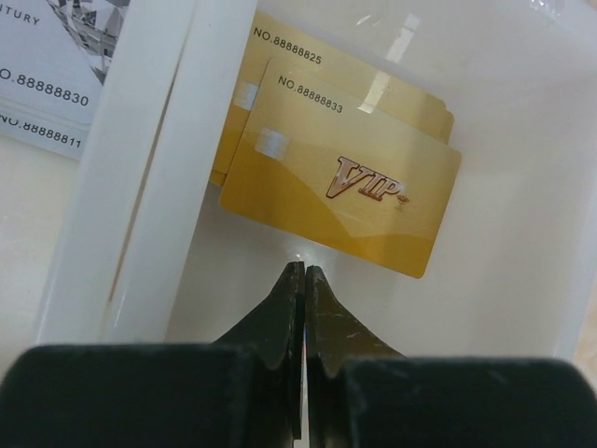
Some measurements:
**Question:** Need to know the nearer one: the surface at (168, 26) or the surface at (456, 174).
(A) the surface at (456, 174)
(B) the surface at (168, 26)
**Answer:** (B) the surface at (168, 26)

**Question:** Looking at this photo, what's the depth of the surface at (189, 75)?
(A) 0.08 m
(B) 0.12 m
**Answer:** (A) 0.08 m

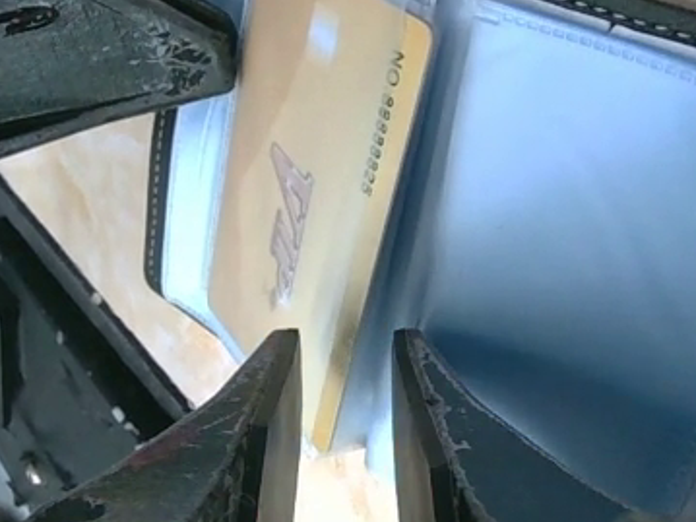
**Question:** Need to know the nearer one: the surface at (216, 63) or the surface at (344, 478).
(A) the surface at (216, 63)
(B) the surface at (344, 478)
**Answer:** (A) the surface at (216, 63)

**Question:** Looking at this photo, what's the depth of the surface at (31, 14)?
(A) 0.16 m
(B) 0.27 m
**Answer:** (A) 0.16 m

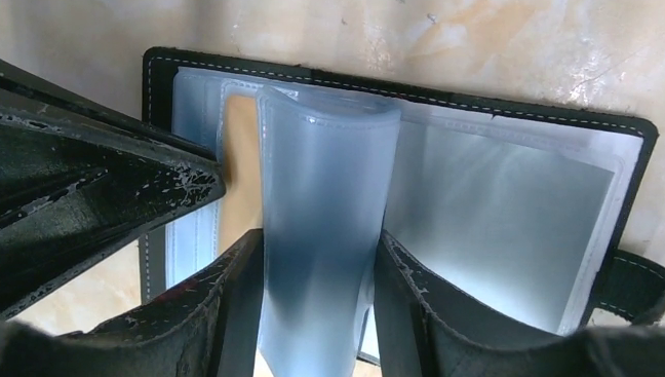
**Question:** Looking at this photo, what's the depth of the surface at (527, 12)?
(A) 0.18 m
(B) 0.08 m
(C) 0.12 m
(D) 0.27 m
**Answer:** (C) 0.12 m

